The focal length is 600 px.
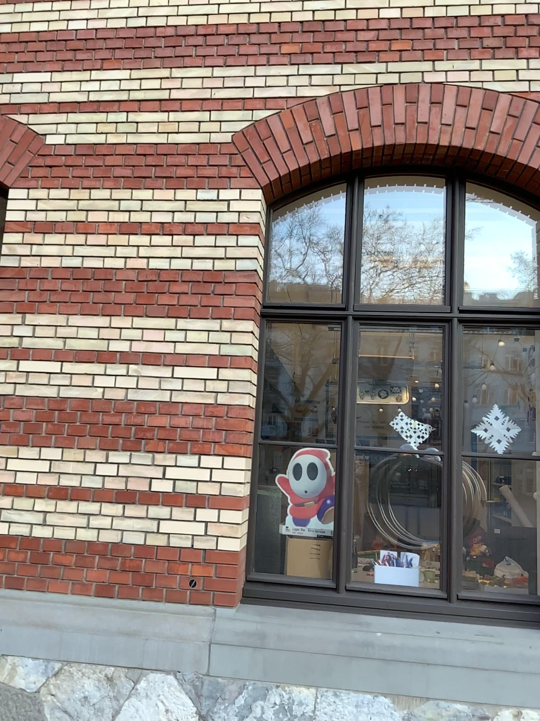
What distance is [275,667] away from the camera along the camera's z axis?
2.96 meters

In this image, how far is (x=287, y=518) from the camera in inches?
140

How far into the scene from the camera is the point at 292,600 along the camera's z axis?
3.20m

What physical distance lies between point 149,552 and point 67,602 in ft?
1.65

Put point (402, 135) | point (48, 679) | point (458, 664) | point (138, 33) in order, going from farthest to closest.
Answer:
point (138, 33)
point (402, 135)
point (48, 679)
point (458, 664)

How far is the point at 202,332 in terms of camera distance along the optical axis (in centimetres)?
339

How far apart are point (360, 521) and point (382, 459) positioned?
0.37 m

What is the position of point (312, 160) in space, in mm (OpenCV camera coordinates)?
(253, -1123, 3492)

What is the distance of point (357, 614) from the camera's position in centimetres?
308

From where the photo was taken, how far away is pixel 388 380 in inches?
138

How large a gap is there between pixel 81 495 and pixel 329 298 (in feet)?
5.97

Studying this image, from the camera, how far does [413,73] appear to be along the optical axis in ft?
11.5

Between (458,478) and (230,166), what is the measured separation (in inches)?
87.7

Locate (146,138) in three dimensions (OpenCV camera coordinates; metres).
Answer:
(-0.75, -1.31, 3.64)

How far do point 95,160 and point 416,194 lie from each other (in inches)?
87.6

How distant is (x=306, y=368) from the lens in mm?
3572

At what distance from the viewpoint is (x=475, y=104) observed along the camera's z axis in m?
3.42

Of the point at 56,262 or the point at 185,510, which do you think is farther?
the point at 56,262

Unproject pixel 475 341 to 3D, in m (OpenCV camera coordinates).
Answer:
(1.21, -0.07, 3.49)

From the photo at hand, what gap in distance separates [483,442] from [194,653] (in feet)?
6.32

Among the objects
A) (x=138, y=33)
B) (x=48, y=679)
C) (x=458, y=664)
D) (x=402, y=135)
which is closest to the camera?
(x=458, y=664)

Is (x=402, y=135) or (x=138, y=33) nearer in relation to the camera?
(x=402, y=135)

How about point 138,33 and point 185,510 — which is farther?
point 138,33
